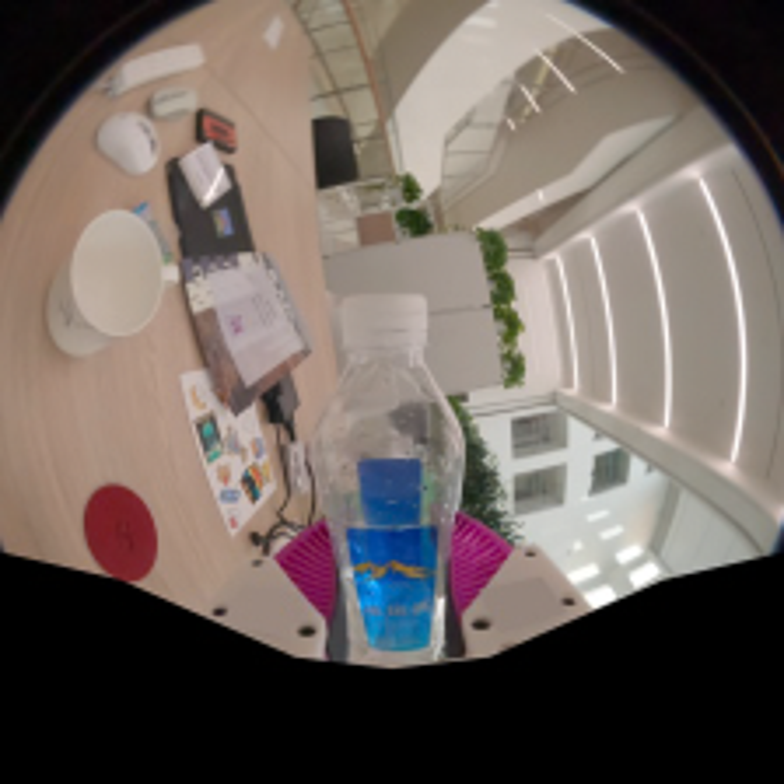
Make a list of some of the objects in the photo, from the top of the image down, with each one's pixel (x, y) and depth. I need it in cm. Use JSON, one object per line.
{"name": "black chair", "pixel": [334, 148], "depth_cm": 111.1}
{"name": "green plant", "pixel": [407, 183], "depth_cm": 268.7}
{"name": "green plant", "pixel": [414, 222], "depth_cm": 290.1}
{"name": "black notebook", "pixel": [218, 229], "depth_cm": 34.3}
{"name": "green plant", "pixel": [491, 243], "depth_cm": 273.6}
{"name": "green plant", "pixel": [502, 288], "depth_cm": 286.8}
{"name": "green plant", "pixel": [512, 327], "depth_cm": 290.6}
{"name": "green plant", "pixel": [512, 365], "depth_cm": 297.0}
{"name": "black power adapter", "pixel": [281, 400], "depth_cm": 48.7}
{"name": "sticker sheet", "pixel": [232, 449], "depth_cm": 36.3}
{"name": "green plant", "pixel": [484, 495], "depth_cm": 391.4}

